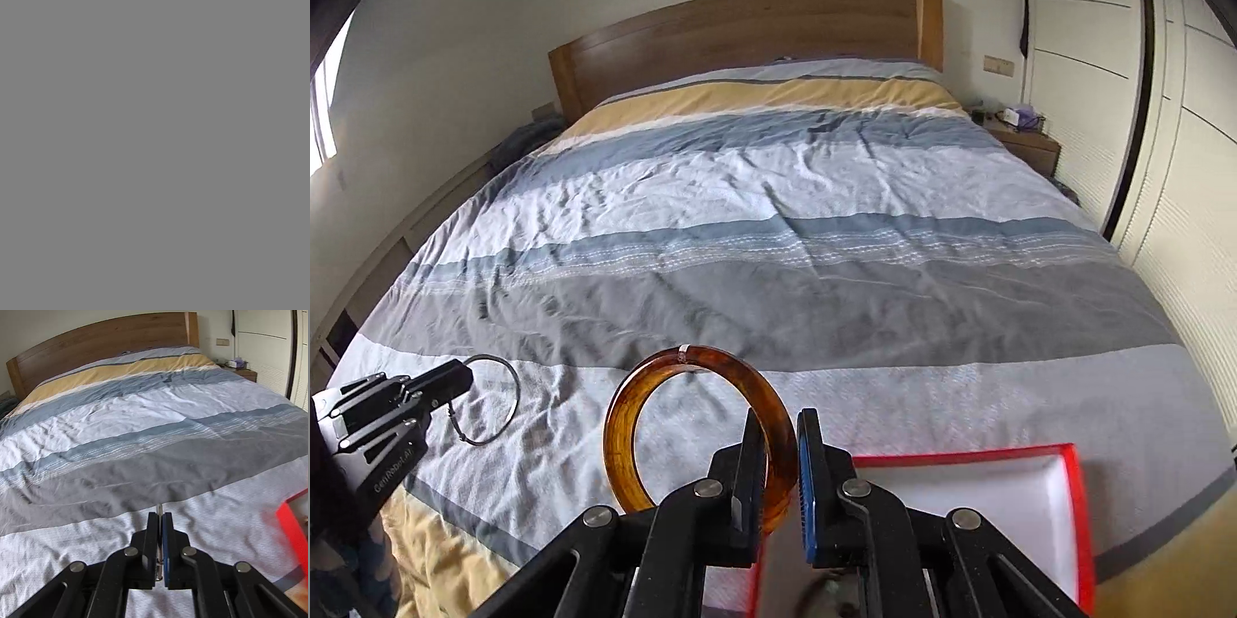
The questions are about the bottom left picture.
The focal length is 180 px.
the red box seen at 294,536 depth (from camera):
17.0cm.
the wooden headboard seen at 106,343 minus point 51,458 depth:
79.8cm.
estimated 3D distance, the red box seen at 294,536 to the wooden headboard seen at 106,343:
168.1cm.
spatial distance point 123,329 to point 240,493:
158.6cm.
